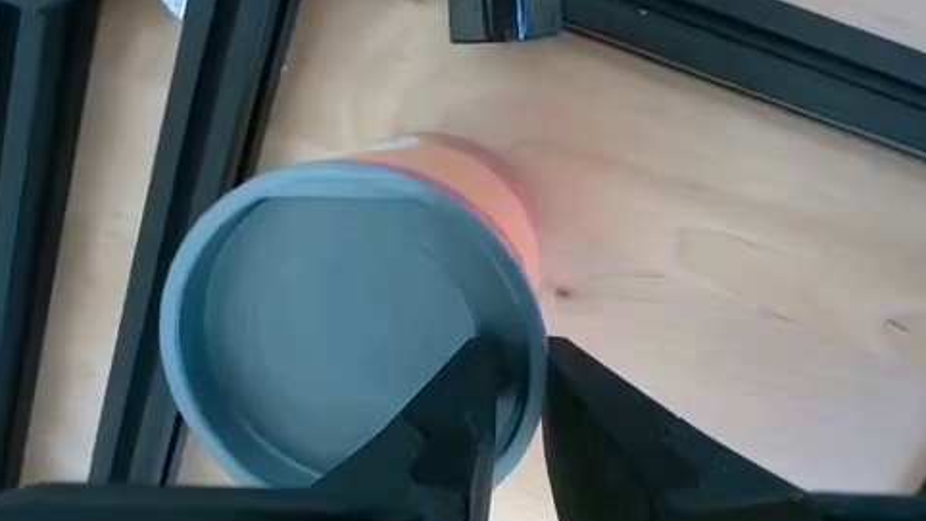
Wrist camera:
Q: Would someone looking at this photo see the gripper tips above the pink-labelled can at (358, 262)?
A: no
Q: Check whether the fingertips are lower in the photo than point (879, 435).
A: no
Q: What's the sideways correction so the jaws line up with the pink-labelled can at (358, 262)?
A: left 2.7 cm
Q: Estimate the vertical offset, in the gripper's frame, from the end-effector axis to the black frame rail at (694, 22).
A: up 5.7 cm
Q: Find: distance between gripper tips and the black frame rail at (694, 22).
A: 8.5 cm
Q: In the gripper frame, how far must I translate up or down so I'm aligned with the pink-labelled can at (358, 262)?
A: up 1.7 cm
